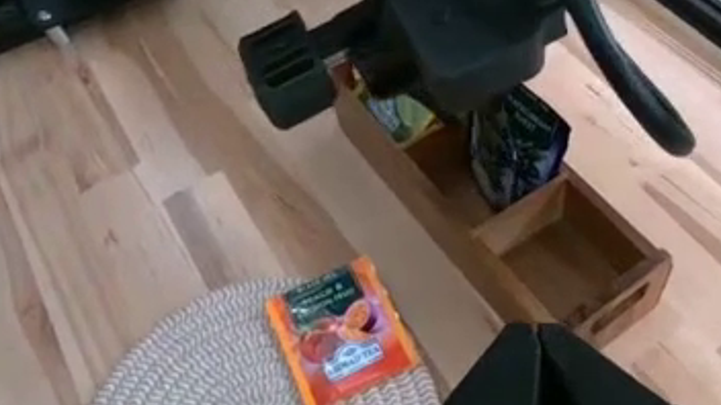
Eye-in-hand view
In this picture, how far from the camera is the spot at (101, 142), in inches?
I'd say 20.5 in.
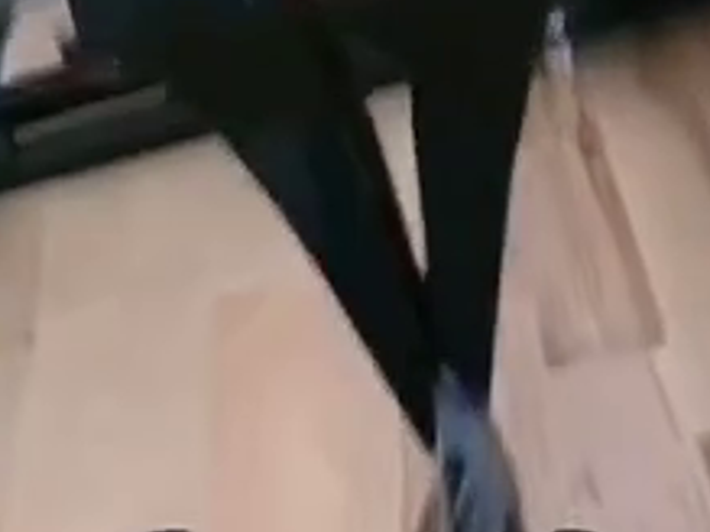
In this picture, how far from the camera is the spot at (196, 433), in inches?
I'd say 16.3 in.
